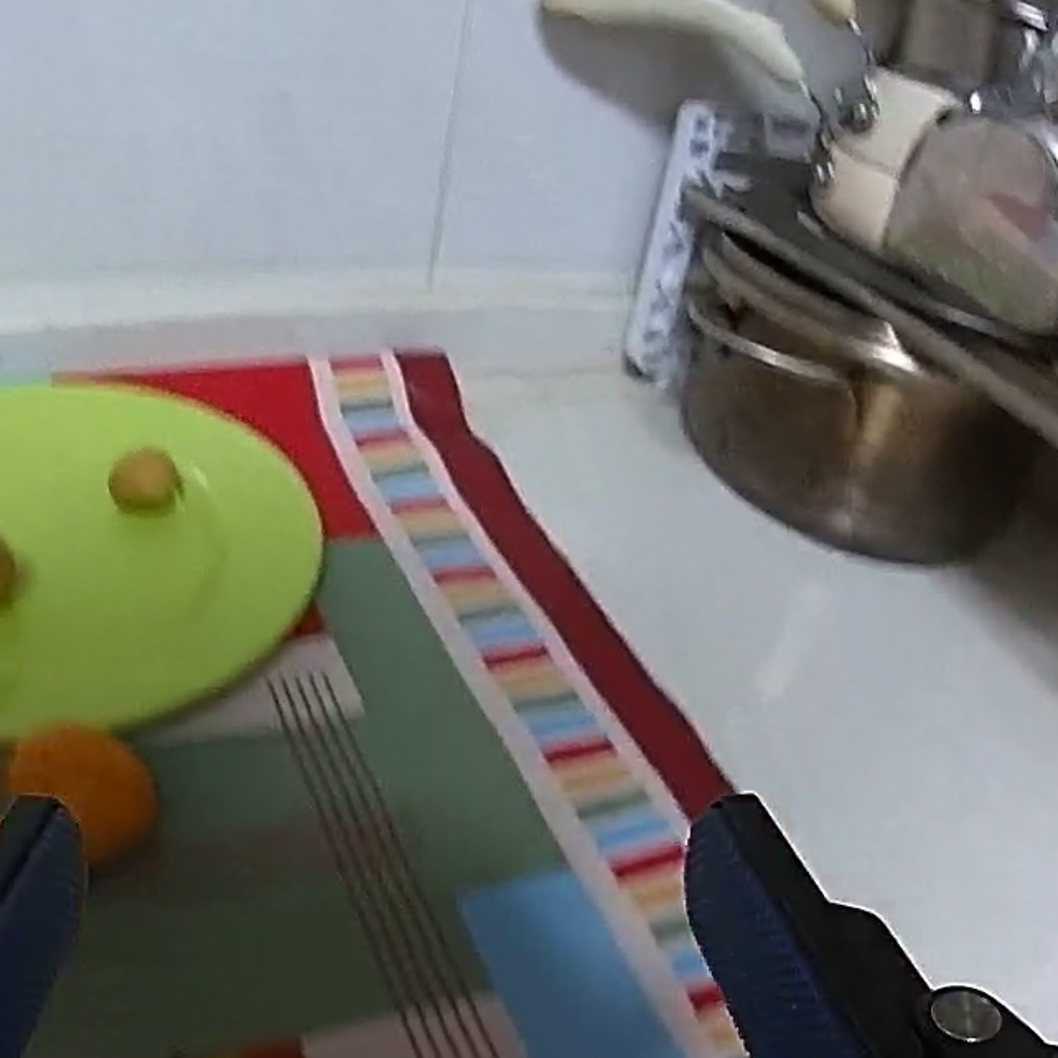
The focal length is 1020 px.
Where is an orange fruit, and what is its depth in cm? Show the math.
Pixel: (83, 767)
Edge pixels: (28, 733), (147, 838)
Apparent size = √((147 - 28)² + (838 - 733)²) = 159 px
Physical size ≈ 4.3 cm
Depth = focal length · physical size / apparent size = 1020 · 4.3 / 159 = 27.6 cm
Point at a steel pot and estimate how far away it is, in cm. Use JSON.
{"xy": [805, 402], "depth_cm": 43.3}
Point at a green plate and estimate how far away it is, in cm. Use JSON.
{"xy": [137, 612], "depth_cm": 35.3}
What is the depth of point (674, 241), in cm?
52.1
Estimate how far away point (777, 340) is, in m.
0.430
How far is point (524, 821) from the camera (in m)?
0.303
